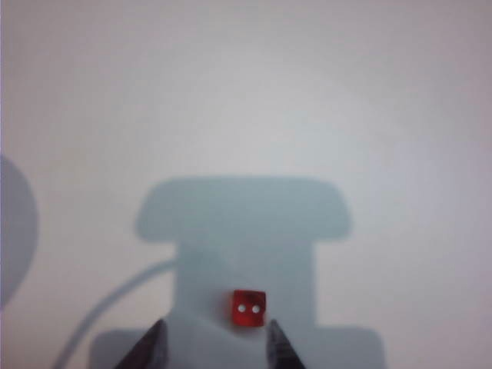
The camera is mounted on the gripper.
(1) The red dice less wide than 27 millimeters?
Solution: yes
